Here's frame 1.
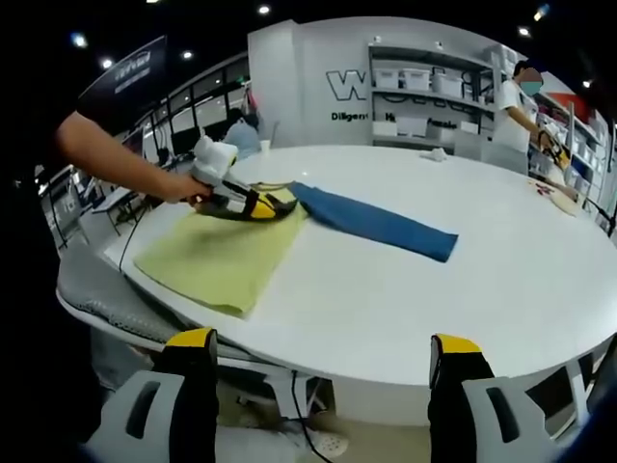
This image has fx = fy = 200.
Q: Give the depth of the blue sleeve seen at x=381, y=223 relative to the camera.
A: 36.8 centimeters
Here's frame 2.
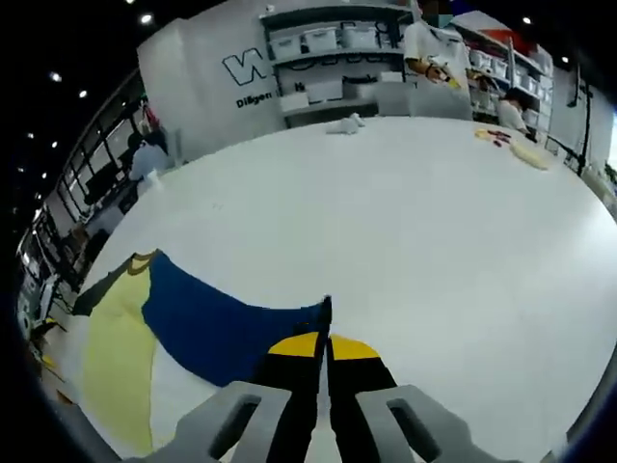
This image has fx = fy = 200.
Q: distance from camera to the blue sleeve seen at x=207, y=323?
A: 22.2 centimeters
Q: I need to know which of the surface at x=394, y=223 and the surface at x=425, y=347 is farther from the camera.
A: The surface at x=394, y=223
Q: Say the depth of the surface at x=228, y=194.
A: 46.9 centimeters
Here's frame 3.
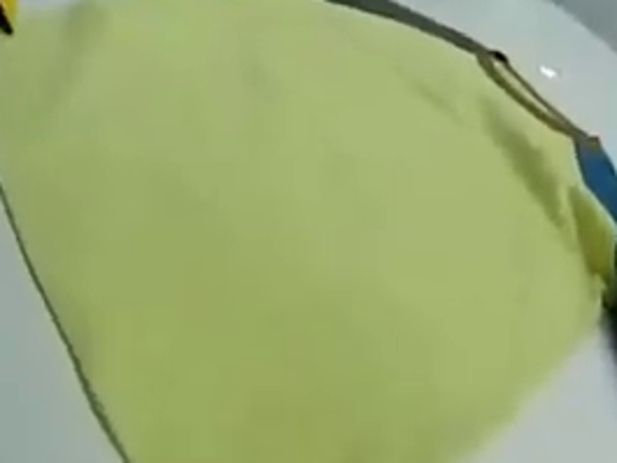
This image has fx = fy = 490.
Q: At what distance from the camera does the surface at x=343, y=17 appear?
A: 38.4 centimeters
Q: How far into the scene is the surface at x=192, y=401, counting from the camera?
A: 13.5 centimeters
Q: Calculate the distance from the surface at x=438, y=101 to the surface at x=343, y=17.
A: 12.5 centimeters
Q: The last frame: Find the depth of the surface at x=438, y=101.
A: 31.6 centimeters
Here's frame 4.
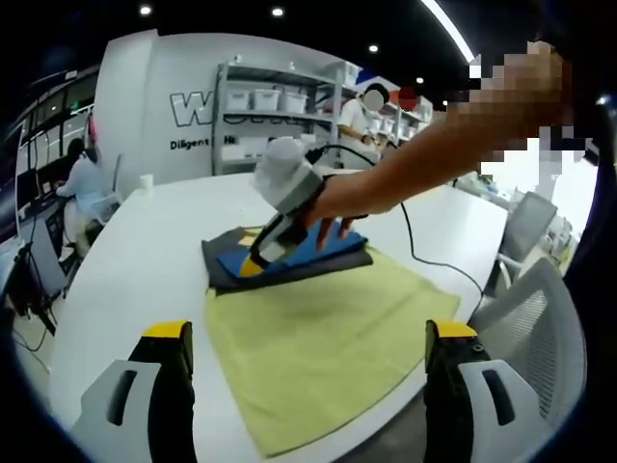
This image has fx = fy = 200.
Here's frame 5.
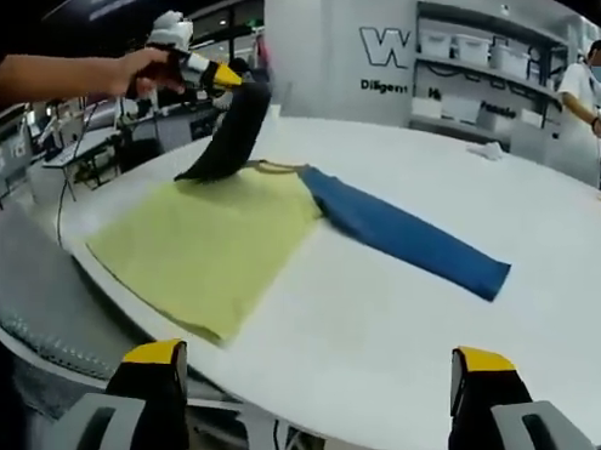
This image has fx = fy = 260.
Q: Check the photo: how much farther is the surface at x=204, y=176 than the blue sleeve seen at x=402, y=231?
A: 17.0 centimeters
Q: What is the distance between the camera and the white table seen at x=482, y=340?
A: 18.9 centimeters
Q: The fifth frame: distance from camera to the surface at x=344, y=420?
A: 14.8 centimeters
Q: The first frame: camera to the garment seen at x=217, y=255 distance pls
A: 32.6 centimeters
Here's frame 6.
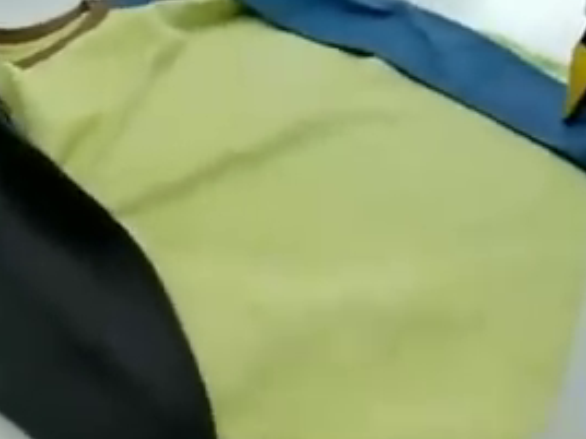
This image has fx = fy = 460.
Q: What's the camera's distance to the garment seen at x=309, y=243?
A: 17.6 centimeters
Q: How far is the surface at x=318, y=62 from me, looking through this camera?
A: 27.7 centimeters
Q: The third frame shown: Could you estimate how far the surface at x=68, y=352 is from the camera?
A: 13.6 centimeters
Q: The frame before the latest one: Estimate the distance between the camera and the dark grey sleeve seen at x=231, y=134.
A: 41.4 centimeters
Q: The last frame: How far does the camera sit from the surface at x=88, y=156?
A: 21.1 centimeters
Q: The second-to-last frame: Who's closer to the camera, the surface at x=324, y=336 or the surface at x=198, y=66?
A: The surface at x=324, y=336
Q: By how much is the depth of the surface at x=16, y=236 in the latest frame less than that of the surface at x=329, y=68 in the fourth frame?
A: 233.4 centimeters
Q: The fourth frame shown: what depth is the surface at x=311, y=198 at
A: 23.9 centimeters
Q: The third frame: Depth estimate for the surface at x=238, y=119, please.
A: 23.9 centimeters
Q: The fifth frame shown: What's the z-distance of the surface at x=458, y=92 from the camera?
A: 200.7 centimeters
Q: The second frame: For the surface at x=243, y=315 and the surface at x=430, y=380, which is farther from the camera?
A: The surface at x=243, y=315
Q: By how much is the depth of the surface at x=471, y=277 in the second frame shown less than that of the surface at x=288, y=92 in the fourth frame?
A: 233.1 centimeters
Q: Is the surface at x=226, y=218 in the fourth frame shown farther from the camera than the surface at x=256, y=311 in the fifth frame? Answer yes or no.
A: Yes
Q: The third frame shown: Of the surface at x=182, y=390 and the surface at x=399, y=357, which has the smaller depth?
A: The surface at x=182, y=390
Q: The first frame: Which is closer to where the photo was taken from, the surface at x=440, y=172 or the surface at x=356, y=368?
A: The surface at x=356, y=368
